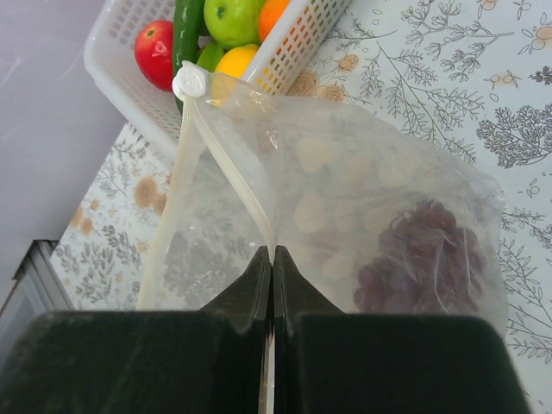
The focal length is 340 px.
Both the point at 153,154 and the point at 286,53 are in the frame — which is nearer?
the point at 286,53

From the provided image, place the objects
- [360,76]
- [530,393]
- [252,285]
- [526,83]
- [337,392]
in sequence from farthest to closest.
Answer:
[360,76] > [526,83] > [530,393] > [252,285] > [337,392]

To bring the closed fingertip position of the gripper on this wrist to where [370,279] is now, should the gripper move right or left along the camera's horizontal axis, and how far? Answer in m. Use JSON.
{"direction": "right", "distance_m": 0.087}

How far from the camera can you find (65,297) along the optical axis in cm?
54.8

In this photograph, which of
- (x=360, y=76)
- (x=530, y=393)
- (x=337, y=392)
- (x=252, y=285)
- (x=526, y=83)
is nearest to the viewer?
(x=337, y=392)

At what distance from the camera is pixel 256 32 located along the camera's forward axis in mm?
356

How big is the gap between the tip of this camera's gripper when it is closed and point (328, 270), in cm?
17.8

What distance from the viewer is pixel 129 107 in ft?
1.17

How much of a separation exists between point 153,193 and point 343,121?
283 mm

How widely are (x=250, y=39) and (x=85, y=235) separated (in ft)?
1.31

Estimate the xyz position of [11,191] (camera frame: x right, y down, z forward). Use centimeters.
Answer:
(-41.0, -3.1, 51.8)

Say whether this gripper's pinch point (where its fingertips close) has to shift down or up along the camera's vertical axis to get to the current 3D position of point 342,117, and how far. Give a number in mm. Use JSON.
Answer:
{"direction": "up", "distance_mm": 112}

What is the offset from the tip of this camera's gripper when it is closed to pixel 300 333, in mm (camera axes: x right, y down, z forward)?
(4, -7, -114)

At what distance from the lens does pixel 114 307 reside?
485 mm

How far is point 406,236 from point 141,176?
375 mm

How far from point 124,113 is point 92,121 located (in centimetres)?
21.7

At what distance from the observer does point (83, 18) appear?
1.458 feet

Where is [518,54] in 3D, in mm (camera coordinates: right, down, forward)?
(204, -131, 282)

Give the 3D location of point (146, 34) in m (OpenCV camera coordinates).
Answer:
(-0.155, -0.209, 0.399)

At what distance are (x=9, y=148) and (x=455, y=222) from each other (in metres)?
0.58

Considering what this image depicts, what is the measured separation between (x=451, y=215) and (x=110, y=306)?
459 millimetres

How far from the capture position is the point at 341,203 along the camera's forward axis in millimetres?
322

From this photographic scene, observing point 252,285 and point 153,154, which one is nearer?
point 252,285

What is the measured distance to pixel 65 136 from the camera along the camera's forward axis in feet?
1.71

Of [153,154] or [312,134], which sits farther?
[153,154]

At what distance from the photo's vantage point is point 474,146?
28.9 cm

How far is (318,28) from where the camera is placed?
337 millimetres
